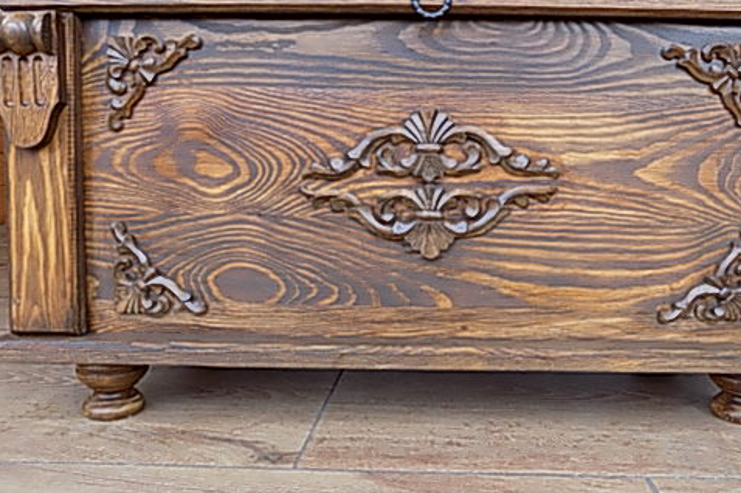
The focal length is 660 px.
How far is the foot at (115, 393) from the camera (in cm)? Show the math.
Edges: (75, 369), (148, 369)
Real span ≈ 7.9 cm
Span in the image = 148 - 75 = 73 px
Distance from the camera = focal length * real span / span in the image = 660 * 7.9 / 73 = 71.4 cm
